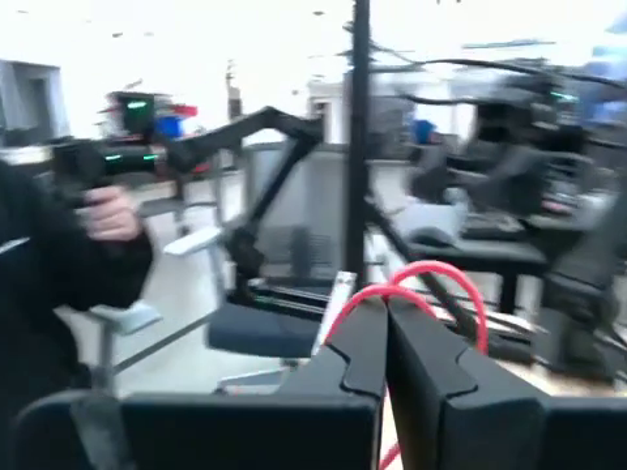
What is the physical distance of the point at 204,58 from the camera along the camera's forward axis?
4.30 m

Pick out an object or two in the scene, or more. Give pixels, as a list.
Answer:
- red rubber band (427, 294)

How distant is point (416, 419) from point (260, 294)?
0.80 metres

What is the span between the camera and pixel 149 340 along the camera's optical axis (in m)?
2.46

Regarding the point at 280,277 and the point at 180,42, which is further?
the point at 180,42

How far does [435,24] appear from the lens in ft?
10.19

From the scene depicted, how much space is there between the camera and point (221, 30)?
4.22 metres

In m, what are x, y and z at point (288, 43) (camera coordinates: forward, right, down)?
(4.134, -0.240, -1.852)

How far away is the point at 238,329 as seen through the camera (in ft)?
4.64

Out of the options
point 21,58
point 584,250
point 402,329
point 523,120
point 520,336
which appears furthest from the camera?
point 21,58

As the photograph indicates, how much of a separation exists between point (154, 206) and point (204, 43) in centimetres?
168.4

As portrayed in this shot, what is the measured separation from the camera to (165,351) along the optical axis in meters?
2.32

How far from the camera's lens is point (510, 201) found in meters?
0.36

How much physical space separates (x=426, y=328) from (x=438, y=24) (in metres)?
3.53

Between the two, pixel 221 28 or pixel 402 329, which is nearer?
pixel 402 329

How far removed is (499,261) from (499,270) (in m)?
0.02

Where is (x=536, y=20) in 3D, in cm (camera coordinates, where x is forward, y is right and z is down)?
(281.1, 153.7, -148.3)

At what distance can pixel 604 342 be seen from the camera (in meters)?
0.58
